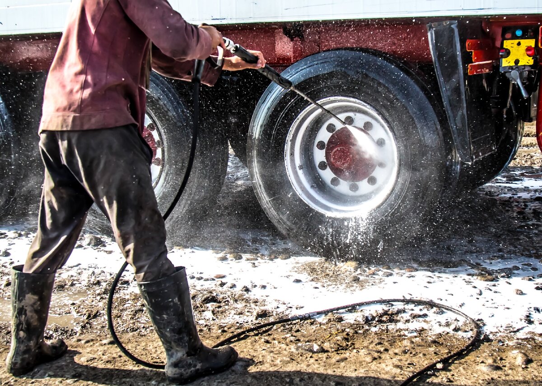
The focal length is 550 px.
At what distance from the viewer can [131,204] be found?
2088 mm

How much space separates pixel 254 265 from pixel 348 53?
1.42 metres

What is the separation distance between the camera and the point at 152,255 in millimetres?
2129

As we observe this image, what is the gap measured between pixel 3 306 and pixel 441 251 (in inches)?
105

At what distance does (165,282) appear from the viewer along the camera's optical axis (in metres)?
2.14

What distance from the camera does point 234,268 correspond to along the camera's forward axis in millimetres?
3469

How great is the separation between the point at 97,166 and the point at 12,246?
89.3 inches

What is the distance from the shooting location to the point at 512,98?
322cm

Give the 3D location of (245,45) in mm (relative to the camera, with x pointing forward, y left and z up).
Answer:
(3582, 162, 954)

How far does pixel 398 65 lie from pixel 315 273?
1313mm

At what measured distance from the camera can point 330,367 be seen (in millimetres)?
2275

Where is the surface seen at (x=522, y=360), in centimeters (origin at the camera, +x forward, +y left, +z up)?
(227, -103, -69)

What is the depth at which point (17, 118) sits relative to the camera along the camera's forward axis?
4.31 metres

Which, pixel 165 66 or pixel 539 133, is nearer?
pixel 165 66

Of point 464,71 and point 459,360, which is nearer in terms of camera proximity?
point 459,360

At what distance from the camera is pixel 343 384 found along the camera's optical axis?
7.02ft

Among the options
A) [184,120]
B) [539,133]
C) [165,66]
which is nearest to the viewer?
[165,66]

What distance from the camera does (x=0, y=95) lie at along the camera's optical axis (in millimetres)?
4219

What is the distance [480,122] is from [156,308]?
213cm

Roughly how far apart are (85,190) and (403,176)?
1816mm

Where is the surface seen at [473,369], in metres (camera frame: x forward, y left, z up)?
(2.23, -0.81, -0.71)

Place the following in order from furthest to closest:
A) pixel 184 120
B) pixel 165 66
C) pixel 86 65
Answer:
pixel 184 120, pixel 165 66, pixel 86 65

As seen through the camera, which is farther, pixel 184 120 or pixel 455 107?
pixel 184 120
